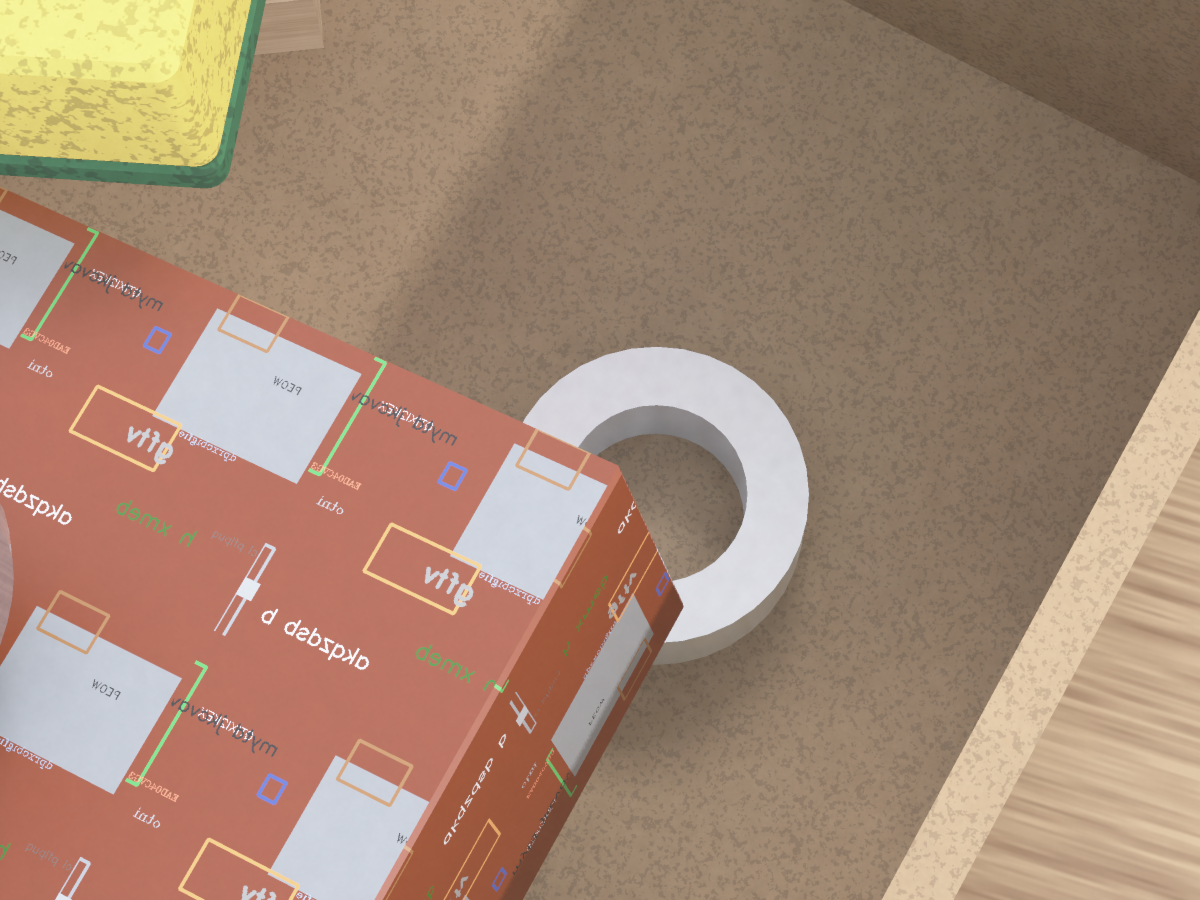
Q: How far away does the spot at pixel (978, 574) sit from the point where this was shot?
a. 109.0cm b. 60.6cm
A: b.
Q: Calculate the distance from the spot at pixel (810, 27) to the spot at pixel (978, 574).
a. 5.6cm b. 10.9cm c. 21.2cm
A: b.
Q: So how far away from us is the spot at pixel (810, 27) in this picture?
a. 131.0cm b. 270.7cm c. 63.4cm d. 559.4cm
A: c.
Q: Which of these is closer to the viewer: the spot at pixel (548, 565) or the spot at pixel (677, 287)?
a. the spot at pixel (548, 565) b. the spot at pixel (677, 287)
A: a.
